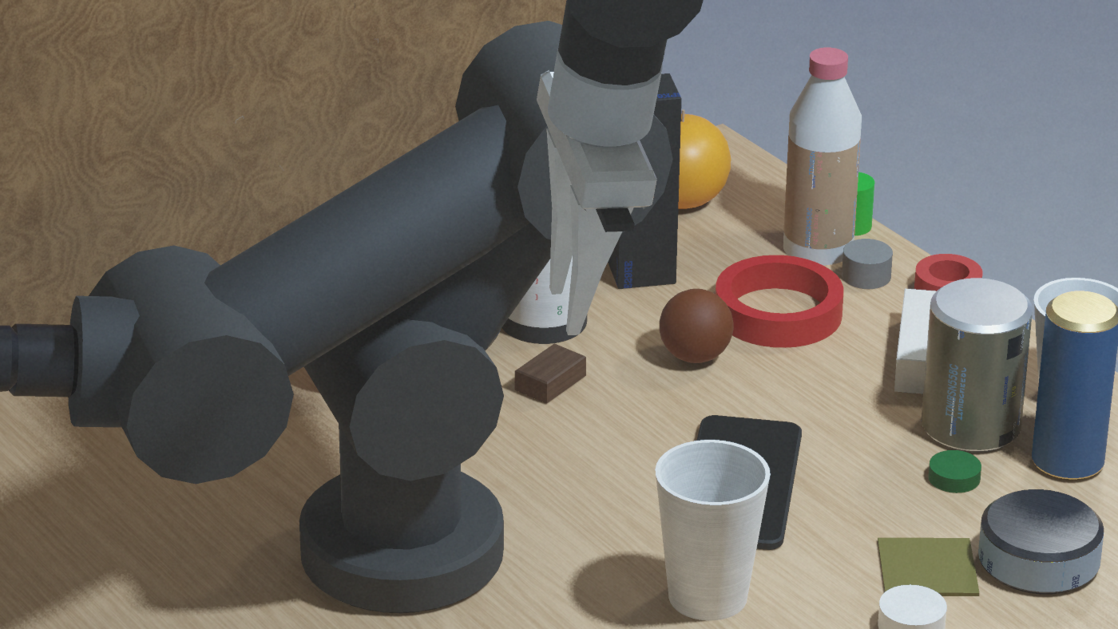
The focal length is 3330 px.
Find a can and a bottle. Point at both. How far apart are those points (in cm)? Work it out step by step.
Can: pixel (1076, 385), depth: about 237.1 cm
Bottle: pixel (822, 163), depth: about 262.6 cm
Gap in the image plane: about 23.3 cm
Depth gap = 262.6 - 237.1 = 25.5 cm
Total distance = sqrt(gap in the image plane^2 + depth gap^2) = sqrt(23.3^2 + 25.5^2) = 34.5 cm
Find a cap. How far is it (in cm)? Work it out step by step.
Location: (954, 471)
Opposite edges: (928, 469), (979, 473)
Span in pixels = sqrt((979 - 928)^2 + (473 - 469)^2) = 51 px
Physical span: about 3.7 cm
Depth = focal length * physical span / span in pixels = 3330 * 3.7 / 51 = 241.6 cm
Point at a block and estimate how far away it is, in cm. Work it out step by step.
Location: (550, 373)
Opposite edges: (522, 393), (577, 353)
Span in pixels = sqrt((577 - 522)^2 + (393 - 353)^2) = 68 px
Physical span: about 5.3 cm
Depth = focal length * physical span / span in pixels = 3330 * 5.3 / 68 = 259.5 cm
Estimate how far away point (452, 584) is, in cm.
227.2
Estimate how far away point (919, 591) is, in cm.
227.3
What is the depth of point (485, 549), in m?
2.286
